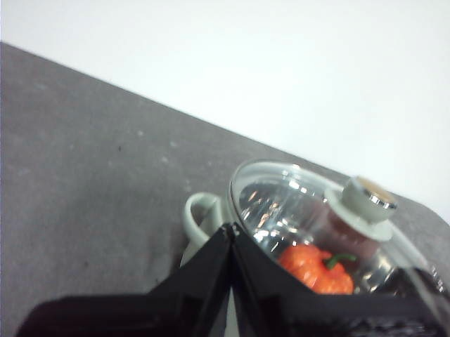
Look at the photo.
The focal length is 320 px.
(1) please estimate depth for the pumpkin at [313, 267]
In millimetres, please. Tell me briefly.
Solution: Depth: 317 mm.
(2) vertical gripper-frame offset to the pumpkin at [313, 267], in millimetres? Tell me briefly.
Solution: Jog 131 mm down.
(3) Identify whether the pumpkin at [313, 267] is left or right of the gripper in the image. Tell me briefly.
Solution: From what I can see, right.
